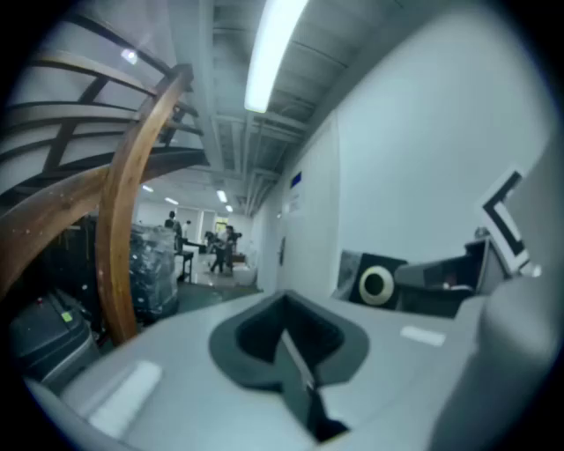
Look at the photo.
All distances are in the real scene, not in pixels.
The distance of the spot at pixel (364, 236) from the spot at pixel (368, 147) is about forty-four centimetres.
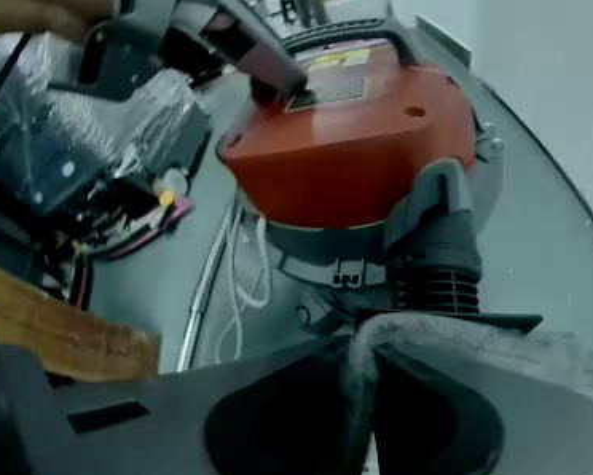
The distance of the black ribbed inlet seen at (439, 273) from the spot at pixel (327, 104) is about thirteen centimetres.
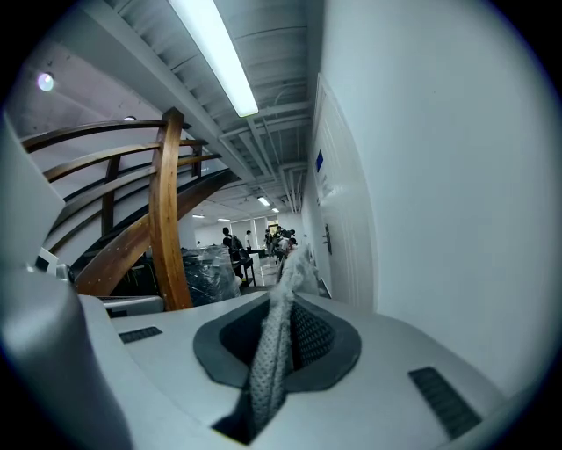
The distance of the spot at pixel (303, 163) from the spot at pixel (275, 135) is about sixty-eight centimetres.
